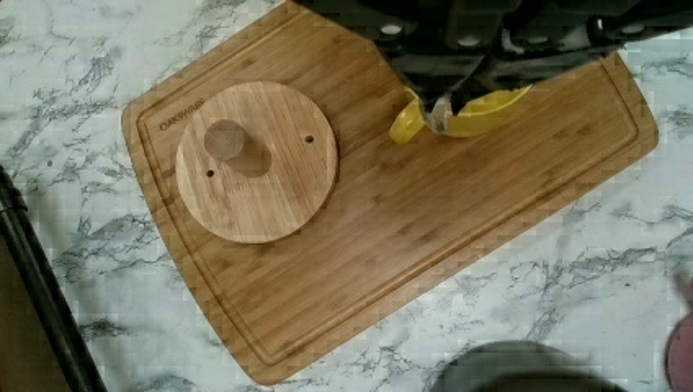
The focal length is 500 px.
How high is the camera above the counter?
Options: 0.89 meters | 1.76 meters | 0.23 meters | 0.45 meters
0.45 meters
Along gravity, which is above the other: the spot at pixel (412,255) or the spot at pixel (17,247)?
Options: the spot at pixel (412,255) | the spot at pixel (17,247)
the spot at pixel (17,247)
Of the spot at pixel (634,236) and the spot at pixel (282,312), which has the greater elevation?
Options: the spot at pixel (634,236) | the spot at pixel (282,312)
the spot at pixel (282,312)
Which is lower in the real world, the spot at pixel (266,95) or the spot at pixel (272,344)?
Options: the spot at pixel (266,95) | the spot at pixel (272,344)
the spot at pixel (272,344)
